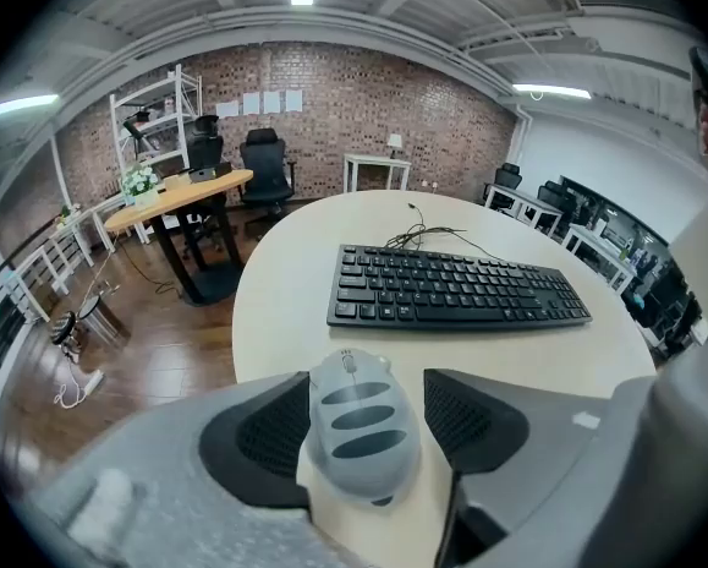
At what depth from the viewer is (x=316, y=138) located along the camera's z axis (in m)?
2.147

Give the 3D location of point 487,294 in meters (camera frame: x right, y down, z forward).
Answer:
(0.171, 0.014, 0.204)

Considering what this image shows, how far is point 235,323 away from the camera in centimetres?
17.9

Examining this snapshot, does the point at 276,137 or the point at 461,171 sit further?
the point at 461,171

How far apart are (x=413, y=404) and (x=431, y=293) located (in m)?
0.121

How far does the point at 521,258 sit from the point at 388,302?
38.2 centimetres

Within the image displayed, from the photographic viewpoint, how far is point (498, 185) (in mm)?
1940

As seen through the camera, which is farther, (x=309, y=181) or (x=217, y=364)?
(x=309, y=181)

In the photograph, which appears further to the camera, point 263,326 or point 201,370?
point 201,370

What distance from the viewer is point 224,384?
78.7cm

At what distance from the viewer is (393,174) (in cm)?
274.4

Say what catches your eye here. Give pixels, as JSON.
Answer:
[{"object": "mouse", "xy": [358, 430]}]

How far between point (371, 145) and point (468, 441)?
3.176 meters

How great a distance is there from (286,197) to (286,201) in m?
1.119

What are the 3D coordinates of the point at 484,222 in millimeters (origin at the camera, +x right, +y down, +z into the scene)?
(417, -199, 492)

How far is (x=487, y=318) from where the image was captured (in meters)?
0.175

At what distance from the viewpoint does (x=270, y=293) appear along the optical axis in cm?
21.6

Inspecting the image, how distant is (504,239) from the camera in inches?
15.90
